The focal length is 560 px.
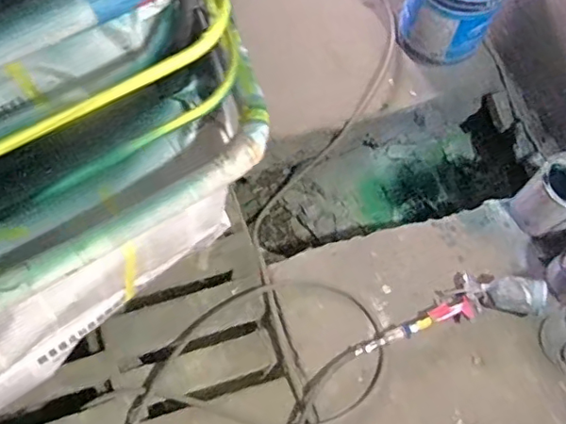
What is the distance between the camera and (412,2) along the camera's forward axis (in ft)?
5.457

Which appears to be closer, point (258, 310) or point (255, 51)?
point (258, 310)

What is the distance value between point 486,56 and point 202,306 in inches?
45.42

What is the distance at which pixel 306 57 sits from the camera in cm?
179.5

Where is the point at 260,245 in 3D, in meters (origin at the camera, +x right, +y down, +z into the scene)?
(-0.070, 0.107, 1.789)

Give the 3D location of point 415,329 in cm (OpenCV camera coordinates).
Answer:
(33.9, 30.0, 141.1)

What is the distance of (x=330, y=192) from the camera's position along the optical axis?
1.853 m

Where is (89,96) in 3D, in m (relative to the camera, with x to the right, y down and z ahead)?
(-0.229, -0.137, 0.666)

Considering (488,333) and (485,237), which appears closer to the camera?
(488,333)

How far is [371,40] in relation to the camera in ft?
5.953

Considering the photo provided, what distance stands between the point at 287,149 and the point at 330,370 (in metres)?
0.738

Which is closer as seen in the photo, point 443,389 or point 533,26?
point 443,389

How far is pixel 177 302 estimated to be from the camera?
1473mm

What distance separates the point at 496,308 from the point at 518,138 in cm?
65.0

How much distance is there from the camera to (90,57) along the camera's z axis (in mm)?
636

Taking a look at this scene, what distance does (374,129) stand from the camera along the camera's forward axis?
6.102 feet

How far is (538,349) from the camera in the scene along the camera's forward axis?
1.446 metres

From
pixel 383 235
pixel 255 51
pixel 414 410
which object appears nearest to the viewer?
pixel 414 410

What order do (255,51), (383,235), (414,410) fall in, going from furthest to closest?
(255,51) → (383,235) → (414,410)

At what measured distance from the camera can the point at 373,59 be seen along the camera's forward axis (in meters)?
1.812

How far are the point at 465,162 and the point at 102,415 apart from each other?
1391 millimetres

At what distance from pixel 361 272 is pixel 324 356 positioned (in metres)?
0.238

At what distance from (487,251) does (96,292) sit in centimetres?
116.4
